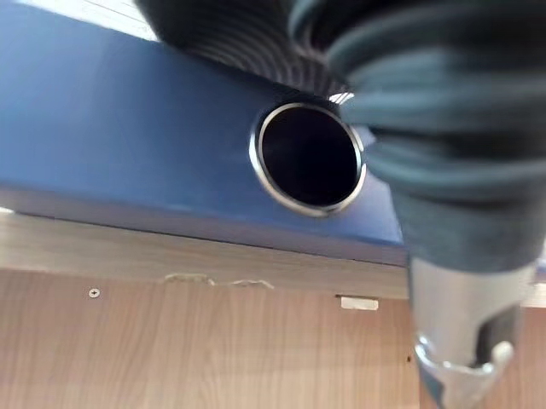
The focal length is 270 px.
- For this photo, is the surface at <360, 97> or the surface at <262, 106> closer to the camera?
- the surface at <360, 97>
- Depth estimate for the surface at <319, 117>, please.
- 10.6 centimeters
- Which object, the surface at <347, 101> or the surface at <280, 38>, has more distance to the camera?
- the surface at <280, 38>
